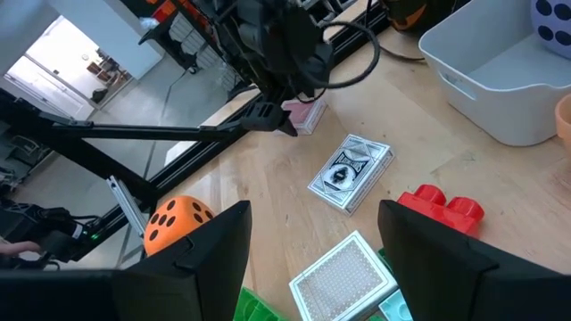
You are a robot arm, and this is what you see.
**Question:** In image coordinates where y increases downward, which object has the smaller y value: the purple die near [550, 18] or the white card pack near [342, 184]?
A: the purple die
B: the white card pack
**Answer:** A: the purple die

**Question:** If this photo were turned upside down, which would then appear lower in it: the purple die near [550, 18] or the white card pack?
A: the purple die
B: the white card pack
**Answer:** A: the purple die

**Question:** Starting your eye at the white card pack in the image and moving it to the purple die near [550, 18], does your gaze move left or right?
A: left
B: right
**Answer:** B: right

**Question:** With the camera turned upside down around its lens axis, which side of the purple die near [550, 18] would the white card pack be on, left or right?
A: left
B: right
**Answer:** B: right

